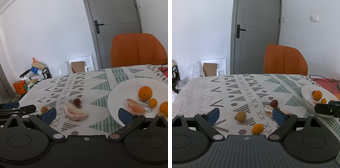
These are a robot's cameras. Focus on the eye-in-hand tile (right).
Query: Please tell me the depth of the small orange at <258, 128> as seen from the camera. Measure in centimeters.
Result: Maybe 19.9cm.
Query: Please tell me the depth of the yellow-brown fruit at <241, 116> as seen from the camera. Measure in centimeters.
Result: Maybe 22.8cm.
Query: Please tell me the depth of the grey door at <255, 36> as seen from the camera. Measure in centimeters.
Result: Maybe 149.1cm.
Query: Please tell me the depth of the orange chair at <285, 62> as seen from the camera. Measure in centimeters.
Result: Maybe 80.0cm.
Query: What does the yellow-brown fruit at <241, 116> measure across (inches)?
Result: Close to 1.1in.
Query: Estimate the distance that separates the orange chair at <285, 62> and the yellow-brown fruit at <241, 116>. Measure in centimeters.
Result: Estimated: 73.6cm.
